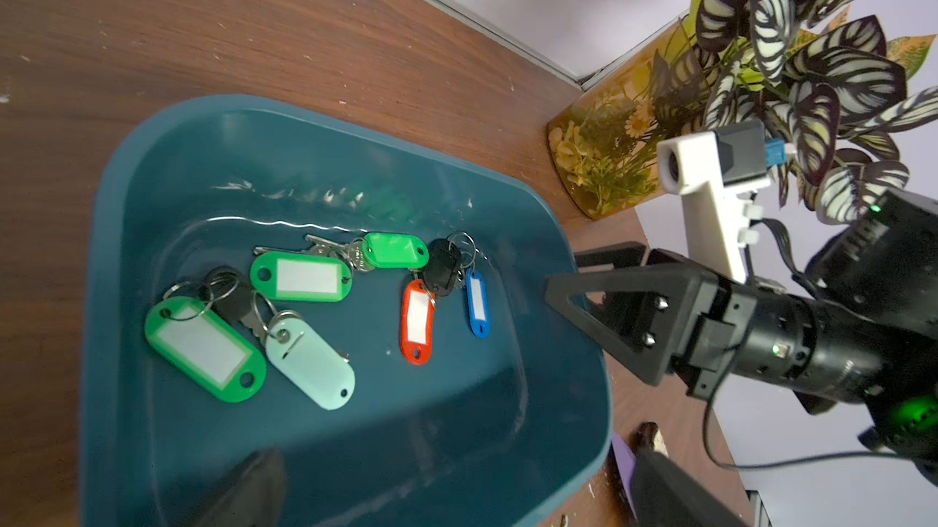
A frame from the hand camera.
Right now, the plant at x=821, y=84 is 0.35 meters from the gripper tips.
Only counting the approach direction, the blue tag at x=475, y=282 is forward of the fingertip plane by 0.17 meters.
Relative to the jaws, the side-to-side position of the green-tagged key at x=392, y=251 is 0.03 meters left.
Lining my fingers up with the blue tag at x=475, y=282 takes a sideways move of 0.02 meters right.
To be level with the red tag at x=417, y=305, the gripper must still advance 0.13 meters.
